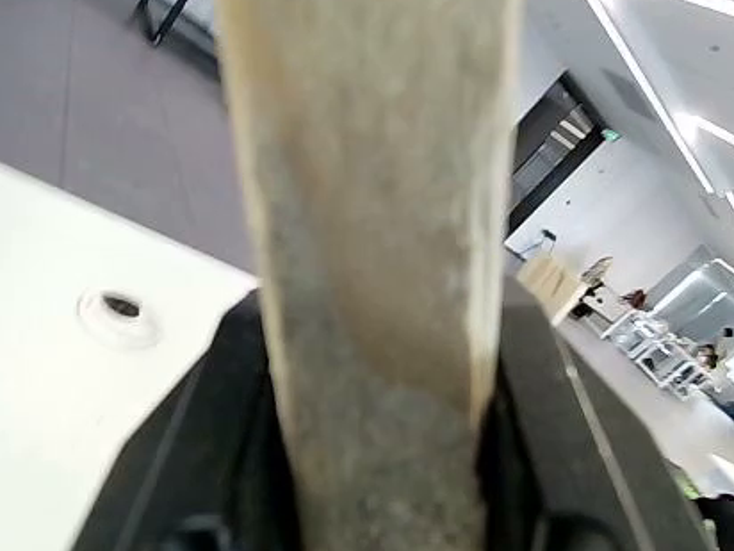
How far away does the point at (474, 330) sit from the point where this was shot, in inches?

2.2

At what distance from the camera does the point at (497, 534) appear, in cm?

6.1

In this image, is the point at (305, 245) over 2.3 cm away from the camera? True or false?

True

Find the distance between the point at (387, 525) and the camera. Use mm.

64

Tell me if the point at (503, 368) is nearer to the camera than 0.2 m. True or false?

True

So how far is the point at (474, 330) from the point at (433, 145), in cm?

1.9

